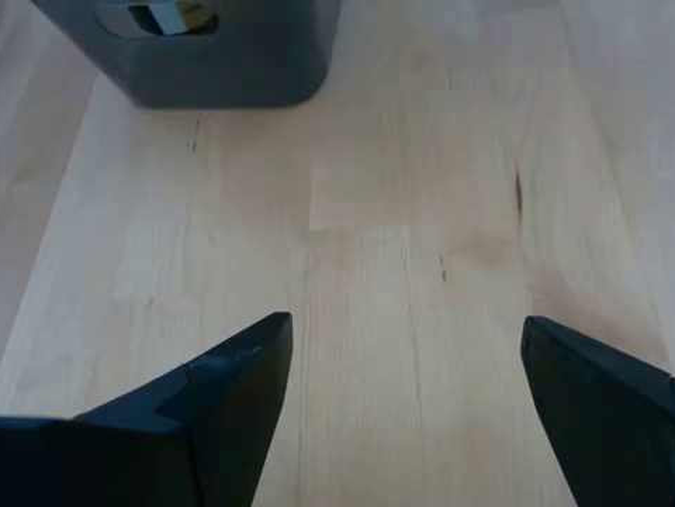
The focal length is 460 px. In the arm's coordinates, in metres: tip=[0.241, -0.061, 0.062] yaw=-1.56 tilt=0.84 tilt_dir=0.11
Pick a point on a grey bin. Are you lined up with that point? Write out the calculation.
Grey bin: at (193, 54)
Where the gripper would land if lowered straight down: (406, 397)
Offset right in the image ≈ -0.090 m
Offset up in the image ≈ 0.149 m
Image right, in the arm's axes = (cos(yaw), sin(yaw)) = (cos(-1.56), sin(-1.56)) = (0.011, -1.000)
Image up, in the arm's axes = (-sin(yaw), cos(yaw)) = (1.000, 0.011)
Move = offset right × image right + offset up × image up = -0.090 × (0.011, -1.000) + 0.149 × (1.000, 0.011) = (0.148, 0.092) m
New position = tip + move = (0.241, -0.061) + (0.148, 0.092) = (0.389, 0.031) m
Length of the move = √(0.148² + 0.092²) = 0.174 m
Lined up (within 0.02 m)? 0.174 ≥ 0.02, so no
